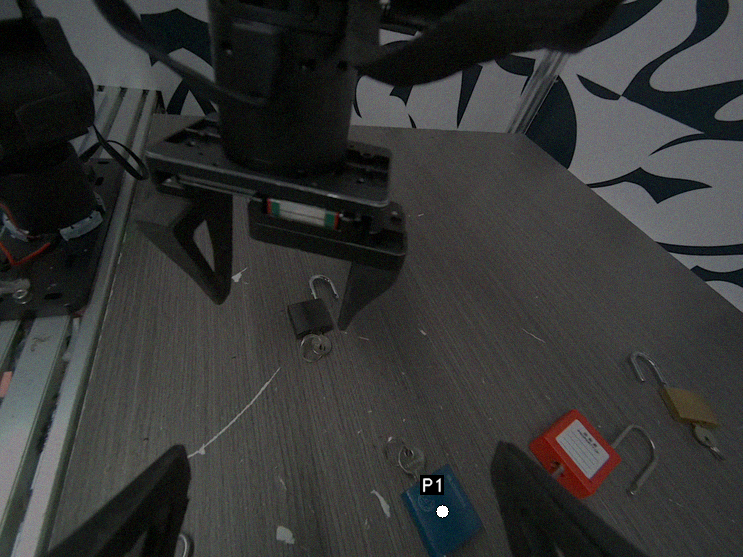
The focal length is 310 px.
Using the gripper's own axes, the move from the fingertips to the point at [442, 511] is 6.1cm right, 11.3cm down and 4.7cm forward.
